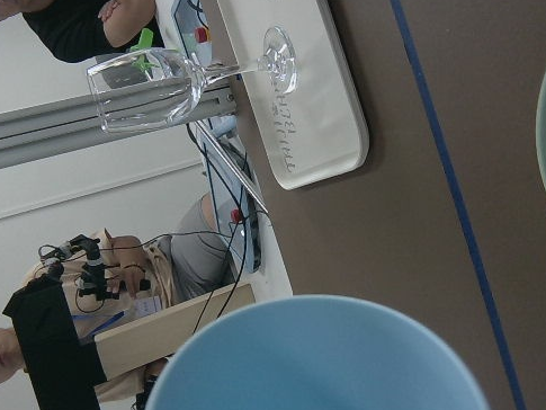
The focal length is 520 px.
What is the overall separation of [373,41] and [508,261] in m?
0.193

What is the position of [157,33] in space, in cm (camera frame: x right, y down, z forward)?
(-31.7, -47.0, 143.3)

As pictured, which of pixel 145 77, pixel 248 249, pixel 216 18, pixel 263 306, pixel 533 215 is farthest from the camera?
pixel 248 249

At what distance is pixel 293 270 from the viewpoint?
72.5cm

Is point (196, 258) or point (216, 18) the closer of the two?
point (216, 18)

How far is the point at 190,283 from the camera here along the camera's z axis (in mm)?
1648

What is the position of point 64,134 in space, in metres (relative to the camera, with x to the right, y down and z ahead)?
(-0.256, -0.087, 0.645)

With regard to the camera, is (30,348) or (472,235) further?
(30,348)

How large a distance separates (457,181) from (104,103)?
317mm

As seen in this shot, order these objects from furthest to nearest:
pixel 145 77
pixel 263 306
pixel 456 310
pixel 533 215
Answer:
pixel 145 77, pixel 456 310, pixel 533 215, pixel 263 306

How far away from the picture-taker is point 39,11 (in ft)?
4.665

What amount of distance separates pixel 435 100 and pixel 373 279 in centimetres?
21.8

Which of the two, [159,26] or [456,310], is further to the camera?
[159,26]

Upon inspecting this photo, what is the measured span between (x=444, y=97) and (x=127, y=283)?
1.337 meters

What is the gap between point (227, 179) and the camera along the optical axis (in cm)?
115.2

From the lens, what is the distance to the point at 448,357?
0.585 ft

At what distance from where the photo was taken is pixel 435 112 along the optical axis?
369 millimetres

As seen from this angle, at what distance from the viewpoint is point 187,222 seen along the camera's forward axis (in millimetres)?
1571

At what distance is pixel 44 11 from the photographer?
1.422 metres

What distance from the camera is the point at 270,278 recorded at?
1.159 m

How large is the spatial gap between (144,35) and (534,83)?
3.965 ft

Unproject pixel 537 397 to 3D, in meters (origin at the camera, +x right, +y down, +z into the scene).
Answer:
(0.183, 0.133, 0.360)

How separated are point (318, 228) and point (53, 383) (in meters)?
0.870
